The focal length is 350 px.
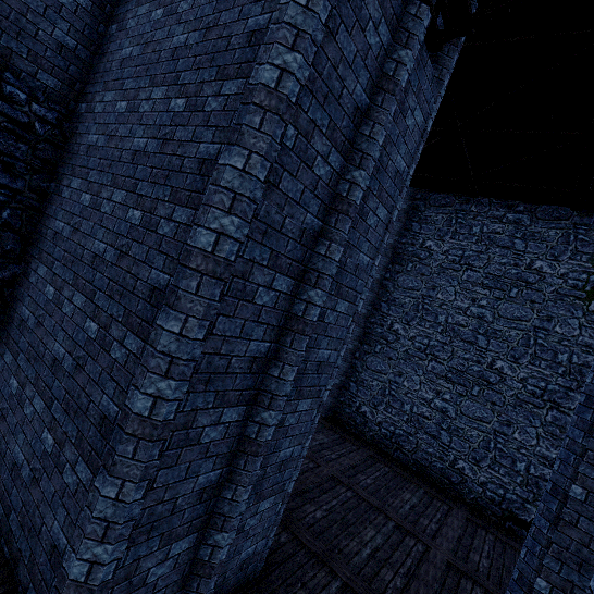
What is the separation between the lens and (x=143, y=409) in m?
2.95

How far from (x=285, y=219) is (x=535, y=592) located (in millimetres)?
6775

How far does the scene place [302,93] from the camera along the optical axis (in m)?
3.08

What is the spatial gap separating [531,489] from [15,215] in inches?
570

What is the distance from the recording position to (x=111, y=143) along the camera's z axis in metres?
4.95

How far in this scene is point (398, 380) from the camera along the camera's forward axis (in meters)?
13.3

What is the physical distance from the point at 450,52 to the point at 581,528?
7.37 metres

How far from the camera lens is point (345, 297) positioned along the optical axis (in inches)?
196

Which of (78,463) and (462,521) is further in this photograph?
(462,521)

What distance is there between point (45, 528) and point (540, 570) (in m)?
6.93

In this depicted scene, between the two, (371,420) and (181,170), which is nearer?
(181,170)

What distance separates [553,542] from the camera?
566cm

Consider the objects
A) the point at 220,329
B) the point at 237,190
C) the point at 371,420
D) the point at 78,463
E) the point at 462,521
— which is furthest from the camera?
the point at 371,420

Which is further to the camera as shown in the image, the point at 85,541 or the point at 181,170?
the point at 181,170

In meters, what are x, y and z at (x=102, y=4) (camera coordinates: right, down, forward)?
(-3.48, -5.23, 5.82)

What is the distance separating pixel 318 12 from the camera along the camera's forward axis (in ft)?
9.48

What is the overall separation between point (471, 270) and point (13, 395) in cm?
1308

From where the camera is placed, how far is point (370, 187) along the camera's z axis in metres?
4.59

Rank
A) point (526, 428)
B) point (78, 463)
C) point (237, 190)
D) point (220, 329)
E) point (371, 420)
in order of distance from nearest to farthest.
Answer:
point (237, 190), point (220, 329), point (78, 463), point (526, 428), point (371, 420)

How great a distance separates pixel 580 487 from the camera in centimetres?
560

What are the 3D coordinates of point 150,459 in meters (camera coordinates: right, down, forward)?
(-1.28, 1.41, 3.04)

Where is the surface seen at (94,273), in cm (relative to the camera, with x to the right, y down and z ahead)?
(-270, -32, 448)

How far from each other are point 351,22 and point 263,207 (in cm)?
204
